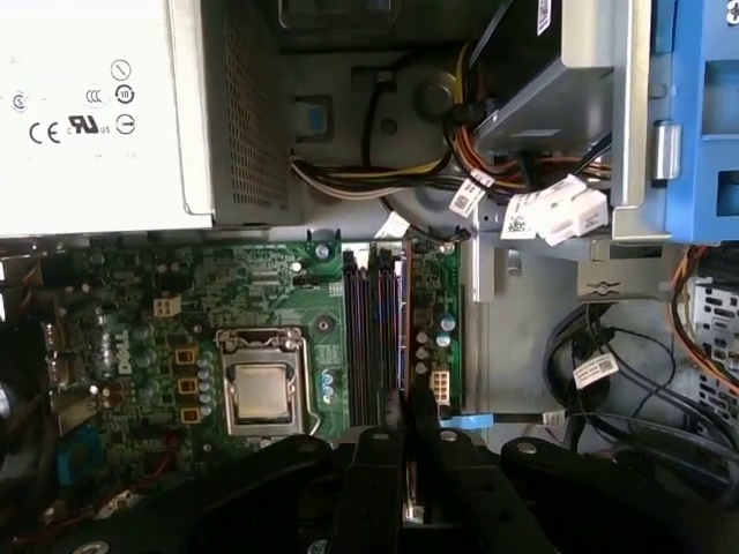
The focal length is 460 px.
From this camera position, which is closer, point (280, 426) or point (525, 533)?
point (525, 533)

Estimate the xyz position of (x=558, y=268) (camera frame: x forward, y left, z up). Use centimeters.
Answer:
(28.3, -11.7, 0.8)

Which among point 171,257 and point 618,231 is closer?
point 618,231

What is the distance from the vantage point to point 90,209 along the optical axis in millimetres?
121

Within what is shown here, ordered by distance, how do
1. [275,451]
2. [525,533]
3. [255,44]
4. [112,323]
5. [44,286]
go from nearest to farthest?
[525,533], [275,451], [255,44], [44,286], [112,323]

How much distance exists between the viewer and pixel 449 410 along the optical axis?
266 millimetres

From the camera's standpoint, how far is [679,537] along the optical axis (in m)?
0.073

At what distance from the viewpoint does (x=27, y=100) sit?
0.385ft

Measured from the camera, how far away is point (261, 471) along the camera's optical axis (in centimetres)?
9.9

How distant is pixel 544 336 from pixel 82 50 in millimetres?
269

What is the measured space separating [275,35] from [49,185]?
0.149 m

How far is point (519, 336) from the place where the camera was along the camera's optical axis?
0.945 ft

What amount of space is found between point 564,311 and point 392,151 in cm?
14.6

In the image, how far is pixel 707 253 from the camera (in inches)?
9.19

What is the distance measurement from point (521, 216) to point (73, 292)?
9.74 inches

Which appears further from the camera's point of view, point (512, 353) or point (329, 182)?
point (512, 353)

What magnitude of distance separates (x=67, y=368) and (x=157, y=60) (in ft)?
0.756

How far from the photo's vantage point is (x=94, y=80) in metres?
0.117

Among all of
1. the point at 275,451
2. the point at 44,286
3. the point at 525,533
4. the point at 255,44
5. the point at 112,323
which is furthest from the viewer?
the point at 112,323

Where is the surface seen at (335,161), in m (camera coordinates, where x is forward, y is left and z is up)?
(0.267, 0.020, 0.071)

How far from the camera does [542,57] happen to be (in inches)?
5.05

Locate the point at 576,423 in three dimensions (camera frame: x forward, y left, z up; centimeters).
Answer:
(25.5, -11.6, -7.9)

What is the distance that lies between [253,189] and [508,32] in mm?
106
